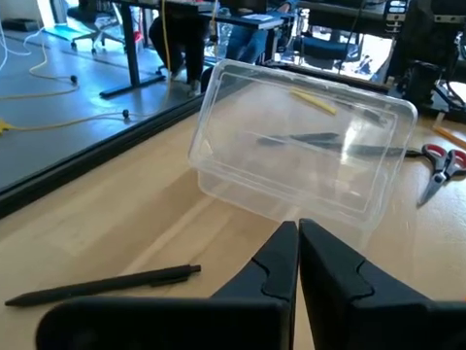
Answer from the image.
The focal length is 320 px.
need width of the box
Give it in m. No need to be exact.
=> 0.19
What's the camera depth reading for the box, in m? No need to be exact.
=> 0.29
